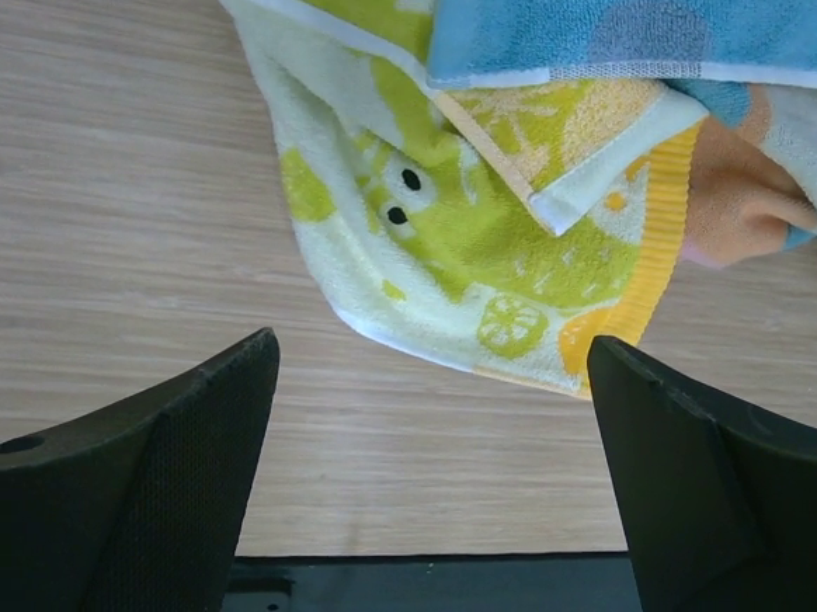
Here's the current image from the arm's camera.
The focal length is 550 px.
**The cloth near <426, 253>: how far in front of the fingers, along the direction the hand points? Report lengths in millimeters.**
73 millimetres.

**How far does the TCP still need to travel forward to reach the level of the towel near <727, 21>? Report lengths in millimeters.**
114 millimetres.

